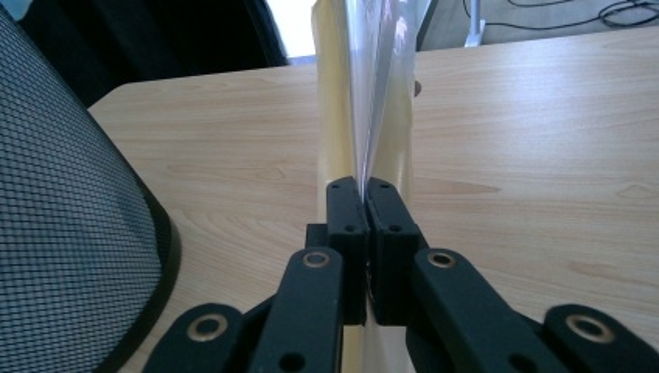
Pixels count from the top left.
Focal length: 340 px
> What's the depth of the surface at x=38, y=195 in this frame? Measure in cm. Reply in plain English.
Seen from the camera, the surface at x=38, y=195 lies at a depth of 16.9 cm.
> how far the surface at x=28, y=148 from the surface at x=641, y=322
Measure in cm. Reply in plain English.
The straight-line distance between the surface at x=28, y=148 and the surface at x=641, y=322 is 30.2 cm.
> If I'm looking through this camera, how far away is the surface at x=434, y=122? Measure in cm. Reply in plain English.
Relative to the camera, the surface at x=434, y=122 sits at a depth of 29.2 cm.
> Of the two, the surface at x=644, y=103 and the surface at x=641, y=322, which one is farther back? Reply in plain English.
In this photo, of the surface at x=644, y=103 and the surface at x=641, y=322, the more distant one is the surface at x=644, y=103.
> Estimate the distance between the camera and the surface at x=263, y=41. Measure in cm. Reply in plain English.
In this image, the depth of the surface at x=263, y=41 is roughly 156.5 cm.
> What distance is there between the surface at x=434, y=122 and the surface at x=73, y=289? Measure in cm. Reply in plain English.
Going straight from the surface at x=434, y=122 to the surface at x=73, y=289 covers 27.8 cm.
